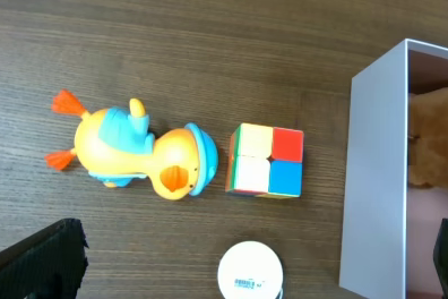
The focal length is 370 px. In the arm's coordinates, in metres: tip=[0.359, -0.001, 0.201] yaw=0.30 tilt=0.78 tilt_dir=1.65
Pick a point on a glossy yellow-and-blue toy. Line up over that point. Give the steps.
Glossy yellow-and-blue toy: at (121, 153)
Going straight down, the gripper lands at: (201, 225)
Offset right in the picture ≈ -0.061 m
Offset up in the picture ≈ 0.047 m
Picture right, in the arm's axes = (cos(yaw), sin(yaw)) = (cos(0.30), sin(0.30)) = (0.955, 0.296)
Picture up, in the arm's axes = (-sin(yaw), cos(yaw)) = (-0.296, 0.955)
Move = offset right × picture right + offset up × picture up = -0.061 × (0.955, 0.296) + 0.047 × (-0.296, 0.955) = (-0.072, 0.027) m
Goal = tip + move = (0.359, -0.001) + (-0.072, 0.027) = (0.287, 0.026) m
Length of the move = √((-0.072)² + 0.027²) = 0.077 m
Lined up before the move (within 0.02 m)? 0.077 ≥ 0.02, so no
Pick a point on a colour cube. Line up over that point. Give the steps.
Colour cube: at (265, 151)
Going straight down, the gripper lands at: (201, 225)
Offset right in the picture ≈ 0.041 m
Offset up in the picture ≈ 0.053 m
Picture right, in the arm's axes = (cos(yaw), sin(yaw)) = (cos(0.30), sin(0.30)) = (0.955, 0.296)
Picture up, in the arm's axes = (-sin(yaw), cos(yaw)) = (-0.296, 0.955)
Move = offset right × picture right + offset up × picture up = 0.041 × (0.955, 0.296) + 0.053 × (-0.296, 0.955) = (0.023, 0.063) m
Goal = tip + move = (0.359, -0.001) + (0.023, 0.063) = (0.382, 0.062) m
Length of the move = √(0.023² + 0.063²) = 0.067 m
Lined up before the move (within 0.02 m)? 0.067 ≥ 0.02, so no
